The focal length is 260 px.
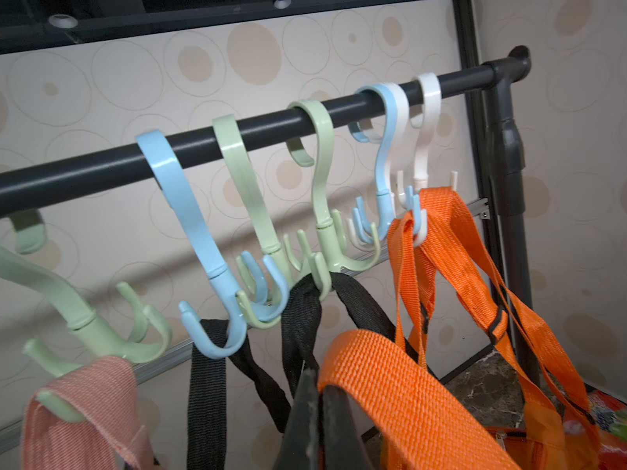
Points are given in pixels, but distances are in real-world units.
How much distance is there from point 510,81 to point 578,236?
56.4 cm

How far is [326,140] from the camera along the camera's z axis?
17.5 cm

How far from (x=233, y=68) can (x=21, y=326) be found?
555mm

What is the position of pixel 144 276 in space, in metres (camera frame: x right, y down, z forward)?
(-0.315, 0.073, 0.498)

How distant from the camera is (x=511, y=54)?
265 mm

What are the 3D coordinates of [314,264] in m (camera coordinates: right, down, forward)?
(0.001, 0.019, 0.185)

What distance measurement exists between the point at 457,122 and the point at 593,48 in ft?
0.880

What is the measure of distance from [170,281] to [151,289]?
34 millimetres

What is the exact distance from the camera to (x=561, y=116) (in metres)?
0.556

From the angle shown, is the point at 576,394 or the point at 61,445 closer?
the point at 61,445

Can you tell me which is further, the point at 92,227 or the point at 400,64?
the point at 400,64

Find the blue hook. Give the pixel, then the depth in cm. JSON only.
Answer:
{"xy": [200, 239], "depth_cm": 16.4}

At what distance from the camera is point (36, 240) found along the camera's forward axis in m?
0.141

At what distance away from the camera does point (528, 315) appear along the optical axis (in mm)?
284

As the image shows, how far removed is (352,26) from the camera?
57.9 centimetres

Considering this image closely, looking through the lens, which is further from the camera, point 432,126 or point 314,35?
point 314,35

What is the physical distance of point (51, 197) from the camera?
0.133 meters

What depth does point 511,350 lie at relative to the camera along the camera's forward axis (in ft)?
0.783

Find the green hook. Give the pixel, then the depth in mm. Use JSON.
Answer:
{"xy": [318, 191], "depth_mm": 199}
